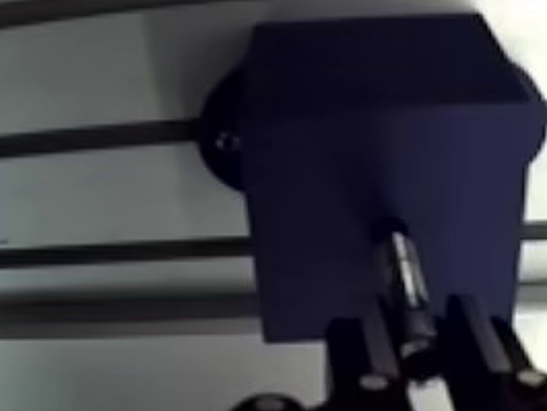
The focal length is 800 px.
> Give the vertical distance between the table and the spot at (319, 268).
7 cm
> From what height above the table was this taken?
25 cm
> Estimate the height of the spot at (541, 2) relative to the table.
0 cm
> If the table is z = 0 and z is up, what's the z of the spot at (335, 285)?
7 cm
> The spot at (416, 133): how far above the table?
7 cm
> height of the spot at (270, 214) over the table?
7 cm
